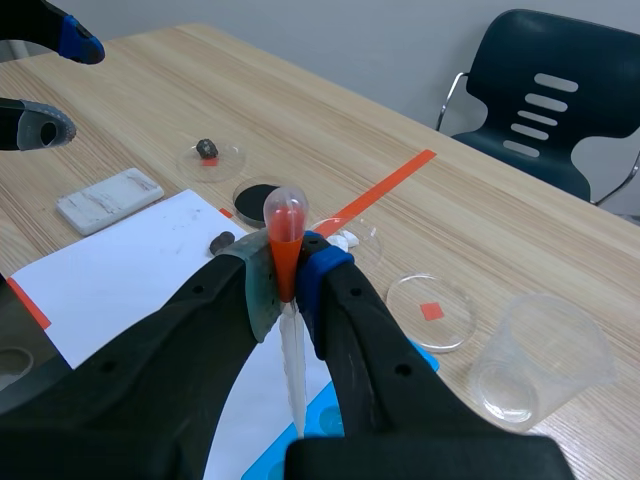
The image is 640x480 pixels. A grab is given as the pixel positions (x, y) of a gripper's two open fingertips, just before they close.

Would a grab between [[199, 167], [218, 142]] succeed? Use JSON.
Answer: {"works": true}

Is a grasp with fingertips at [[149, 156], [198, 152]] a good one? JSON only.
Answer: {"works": false, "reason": "finger_hits_object"}

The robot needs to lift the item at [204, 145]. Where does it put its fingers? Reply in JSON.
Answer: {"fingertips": [[184, 154], [231, 152]]}

